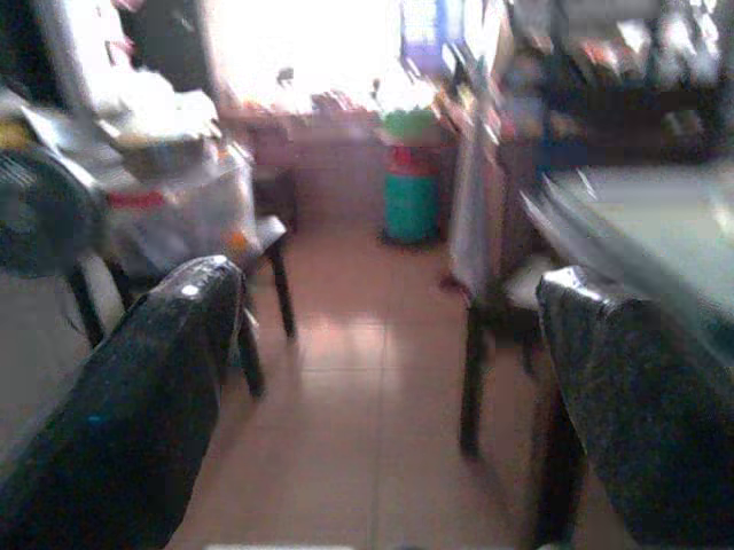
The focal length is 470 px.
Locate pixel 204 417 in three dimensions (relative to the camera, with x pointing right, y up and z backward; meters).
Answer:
(-0.027, -0.025, -0.077)

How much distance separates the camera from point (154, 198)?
42.43 inches

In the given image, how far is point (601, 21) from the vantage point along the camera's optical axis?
3.725 feet

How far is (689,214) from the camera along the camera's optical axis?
1.447 ft

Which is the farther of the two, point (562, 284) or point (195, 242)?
point (195, 242)

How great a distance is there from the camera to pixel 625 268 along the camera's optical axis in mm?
386

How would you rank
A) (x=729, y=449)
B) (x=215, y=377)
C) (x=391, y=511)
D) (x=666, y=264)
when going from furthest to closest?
(x=391, y=511)
(x=666, y=264)
(x=215, y=377)
(x=729, y=449)

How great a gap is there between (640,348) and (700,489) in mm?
19

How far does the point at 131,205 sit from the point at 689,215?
1.081 metres

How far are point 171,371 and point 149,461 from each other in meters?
0.012

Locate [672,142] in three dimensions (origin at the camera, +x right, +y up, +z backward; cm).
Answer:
(65.7, 26.6, -99.3)

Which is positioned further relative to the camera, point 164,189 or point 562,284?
point 164,189

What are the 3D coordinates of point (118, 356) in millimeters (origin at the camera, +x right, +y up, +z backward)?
(-34, -12, -64)

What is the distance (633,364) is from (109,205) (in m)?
1.223

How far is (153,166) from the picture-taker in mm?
1133

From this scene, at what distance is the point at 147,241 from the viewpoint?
3.741 ft

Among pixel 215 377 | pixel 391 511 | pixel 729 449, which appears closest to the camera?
pixel 729 449

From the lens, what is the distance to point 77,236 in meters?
0.867

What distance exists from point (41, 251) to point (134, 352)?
0.998 m

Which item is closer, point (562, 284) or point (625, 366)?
point (625, 366)

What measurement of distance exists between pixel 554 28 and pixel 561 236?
89.2 centimetres

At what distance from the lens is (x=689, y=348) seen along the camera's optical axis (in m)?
0.066

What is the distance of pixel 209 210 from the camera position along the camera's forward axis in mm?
1176
